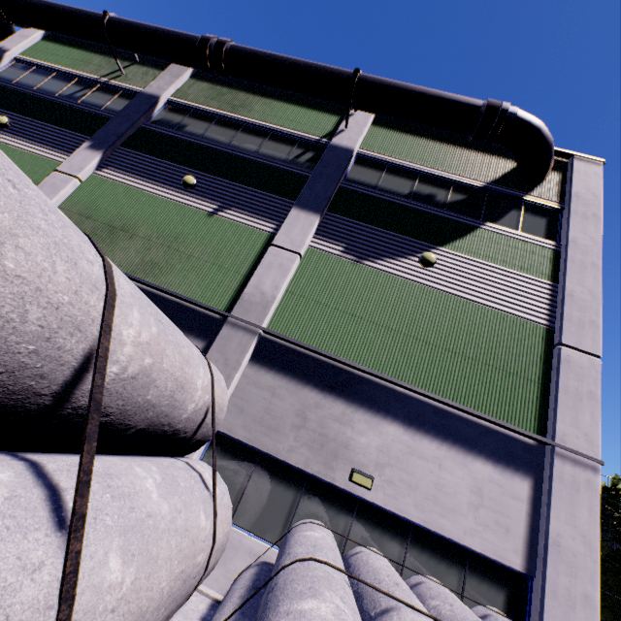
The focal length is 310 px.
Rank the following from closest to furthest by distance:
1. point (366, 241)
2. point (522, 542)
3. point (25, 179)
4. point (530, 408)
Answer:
point (25, 179) < point (522, 542) < point (530, 408) < point (366, 241)

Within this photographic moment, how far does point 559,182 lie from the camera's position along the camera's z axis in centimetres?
1045

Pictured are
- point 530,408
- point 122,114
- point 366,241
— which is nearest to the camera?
point 530,408

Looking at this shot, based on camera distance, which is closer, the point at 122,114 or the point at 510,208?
the point at 510,208

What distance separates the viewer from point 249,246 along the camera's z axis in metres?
9.27

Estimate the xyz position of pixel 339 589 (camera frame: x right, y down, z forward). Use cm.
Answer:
(27, 262, 292)

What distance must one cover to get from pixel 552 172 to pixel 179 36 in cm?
1410

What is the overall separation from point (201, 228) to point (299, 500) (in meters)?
7.85

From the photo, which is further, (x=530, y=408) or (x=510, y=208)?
(x=510, y=208)

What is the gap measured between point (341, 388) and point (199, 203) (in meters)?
7.33

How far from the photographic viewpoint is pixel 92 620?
6.54ft

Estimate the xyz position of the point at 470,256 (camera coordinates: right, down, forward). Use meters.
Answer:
(4.69, -1.58, 9.13)

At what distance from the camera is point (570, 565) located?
229 inches

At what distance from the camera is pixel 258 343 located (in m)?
7.96

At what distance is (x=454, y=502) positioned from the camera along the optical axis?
645 cm

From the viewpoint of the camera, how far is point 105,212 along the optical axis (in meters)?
9.84

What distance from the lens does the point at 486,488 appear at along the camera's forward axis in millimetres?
6555

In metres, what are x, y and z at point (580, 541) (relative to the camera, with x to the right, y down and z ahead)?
(5.21, 4.46, 5.98)

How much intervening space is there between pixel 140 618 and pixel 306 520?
3.75 meters

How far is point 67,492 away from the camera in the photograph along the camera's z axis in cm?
222

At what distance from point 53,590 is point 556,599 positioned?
7932mm

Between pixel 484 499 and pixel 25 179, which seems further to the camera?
pixel 484 499

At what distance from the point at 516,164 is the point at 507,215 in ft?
6.50
